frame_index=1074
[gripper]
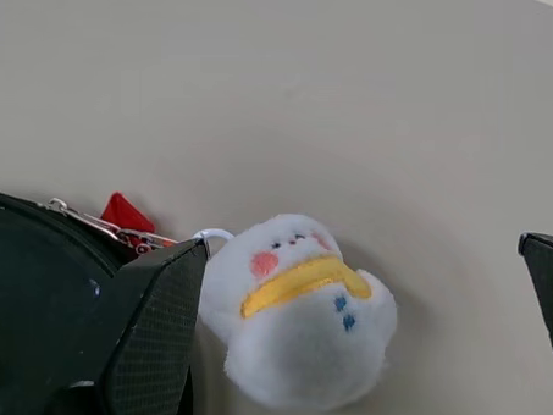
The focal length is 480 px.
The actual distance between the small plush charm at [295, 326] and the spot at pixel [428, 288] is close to 6.4 cm.
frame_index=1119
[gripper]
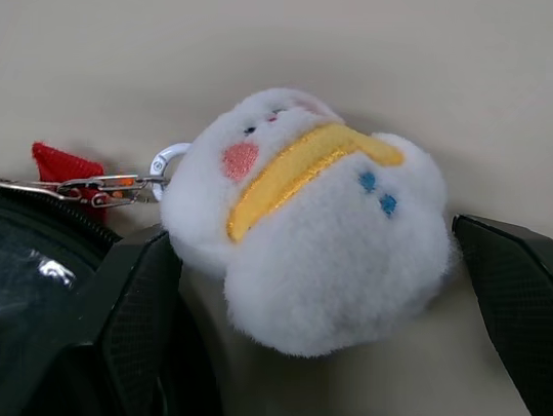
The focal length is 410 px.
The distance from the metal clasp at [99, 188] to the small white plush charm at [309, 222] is 7.0 cm.
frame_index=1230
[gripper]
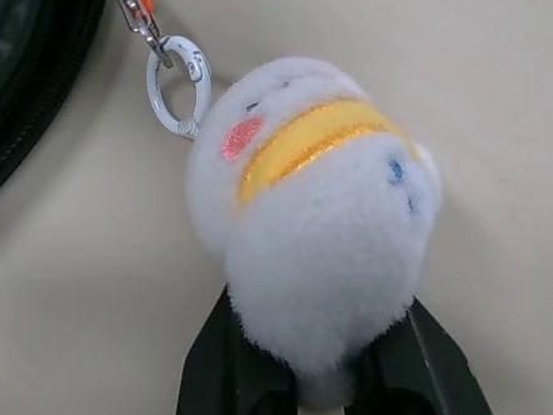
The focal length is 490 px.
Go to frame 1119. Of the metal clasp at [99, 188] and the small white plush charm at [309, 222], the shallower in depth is the small white plush charm.
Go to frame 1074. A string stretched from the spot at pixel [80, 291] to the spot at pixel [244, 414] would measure 7.0 cm.
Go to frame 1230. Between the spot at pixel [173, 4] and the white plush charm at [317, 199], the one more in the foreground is the white plush charm at [317, 199].
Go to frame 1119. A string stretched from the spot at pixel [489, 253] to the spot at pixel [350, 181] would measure 3.4 cm.
